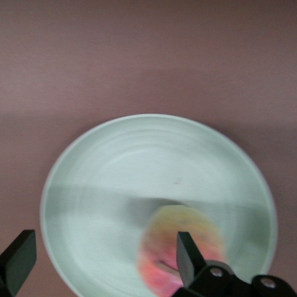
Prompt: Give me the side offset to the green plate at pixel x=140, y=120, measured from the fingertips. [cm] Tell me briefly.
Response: Around 2.7 centimetres right.

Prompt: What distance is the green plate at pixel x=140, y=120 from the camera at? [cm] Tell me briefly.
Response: Somewhere near 22.4 centimetres.

